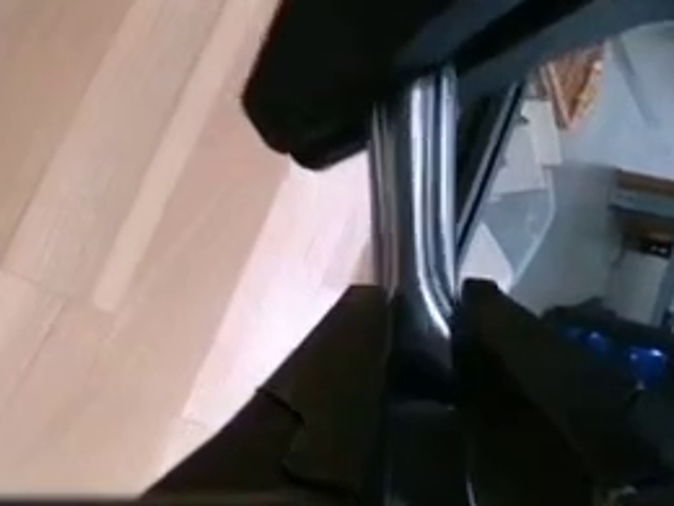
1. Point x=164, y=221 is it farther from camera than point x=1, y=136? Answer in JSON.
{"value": true}
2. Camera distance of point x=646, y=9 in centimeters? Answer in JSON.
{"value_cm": 12.3}
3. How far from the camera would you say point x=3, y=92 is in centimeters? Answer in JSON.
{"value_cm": 21.4}
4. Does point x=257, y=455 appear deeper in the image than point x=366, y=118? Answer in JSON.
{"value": false}
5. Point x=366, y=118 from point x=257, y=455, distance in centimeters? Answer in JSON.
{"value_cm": 6.3}
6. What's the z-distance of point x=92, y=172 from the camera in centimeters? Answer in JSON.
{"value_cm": 24.3}
